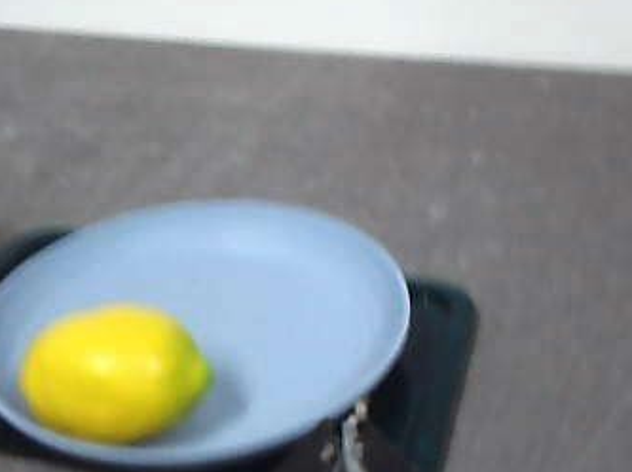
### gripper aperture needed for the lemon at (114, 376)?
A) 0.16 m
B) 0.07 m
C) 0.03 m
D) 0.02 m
B)

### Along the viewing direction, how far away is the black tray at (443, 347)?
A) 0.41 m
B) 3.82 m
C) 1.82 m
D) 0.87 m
A)

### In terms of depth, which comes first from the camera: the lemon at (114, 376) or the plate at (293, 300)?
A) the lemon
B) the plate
A)

